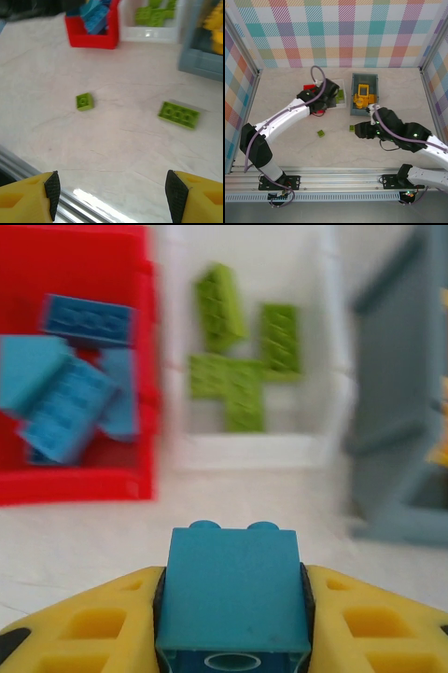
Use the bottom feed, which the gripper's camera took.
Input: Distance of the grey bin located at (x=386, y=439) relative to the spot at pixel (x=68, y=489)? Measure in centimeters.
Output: Close to 21.6 centimeters.
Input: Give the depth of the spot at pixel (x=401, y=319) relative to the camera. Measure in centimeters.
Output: Estimated at 27.3 centimeters.
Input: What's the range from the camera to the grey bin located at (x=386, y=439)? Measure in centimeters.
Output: It's 25.2 centimeters away.
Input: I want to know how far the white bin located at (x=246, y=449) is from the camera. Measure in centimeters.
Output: Estimated at 26.0 centimeters.
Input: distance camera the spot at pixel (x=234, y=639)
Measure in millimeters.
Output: 75 millimeters.
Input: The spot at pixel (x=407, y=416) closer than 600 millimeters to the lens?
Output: yes
